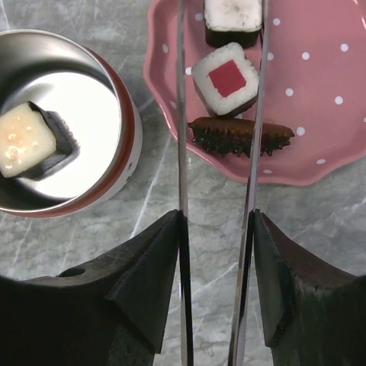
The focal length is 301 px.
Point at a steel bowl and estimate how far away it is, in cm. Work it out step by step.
Position in the image: (131, 145)
Opposite edges: (59, 35), (59, 216)
Span in the image = 216 - 35 = 181 px
True span ≈ 10.9 cm
Depth = focal length × true span / span in the image = 301 × 10.9 / 181 = 18.1 cm
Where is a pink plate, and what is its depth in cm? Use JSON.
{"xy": [342, 91], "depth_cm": 24.1}
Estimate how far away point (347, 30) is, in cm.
24.2
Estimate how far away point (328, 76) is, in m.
0.240
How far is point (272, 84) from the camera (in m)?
0.236
